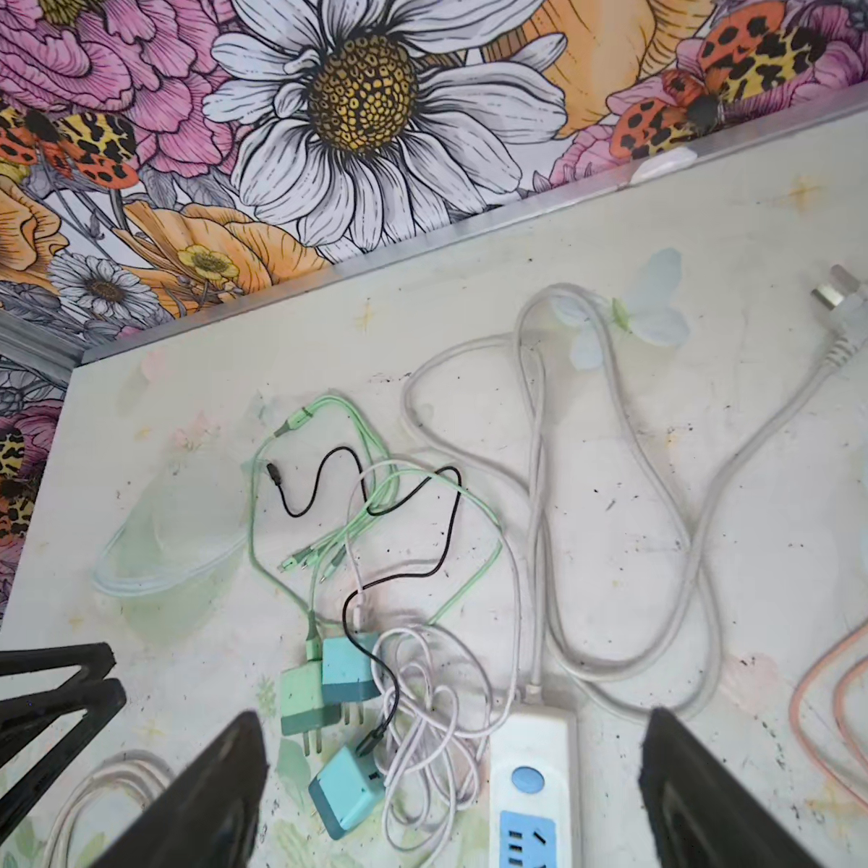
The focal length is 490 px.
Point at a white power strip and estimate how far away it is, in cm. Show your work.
Location: (535, 800)
Opposite edges: (490, 786), (578, 786)
Size in pixels = 578 - 490 = 88 px
True size ≈ 5.4 cm
Depth = focal length × true size / size in pixels = 490 × 5.4 / 88 = 30.1 cm
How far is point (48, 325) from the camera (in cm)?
71.1
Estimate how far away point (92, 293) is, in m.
0.64
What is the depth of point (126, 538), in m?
0.56
